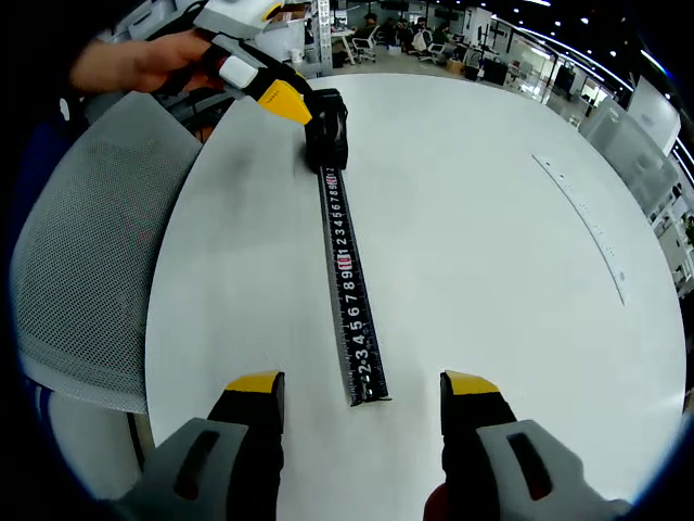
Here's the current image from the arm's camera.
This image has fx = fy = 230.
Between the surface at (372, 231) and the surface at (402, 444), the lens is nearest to the surface at (402, 444).
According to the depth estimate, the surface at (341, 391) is 0.140 meters from the camera.
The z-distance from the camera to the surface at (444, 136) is 0.286 meters.
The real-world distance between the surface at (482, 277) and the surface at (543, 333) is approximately 0.084 meters.
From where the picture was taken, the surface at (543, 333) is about 0.149 meters away.
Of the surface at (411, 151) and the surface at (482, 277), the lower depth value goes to the surface at (482, 277).
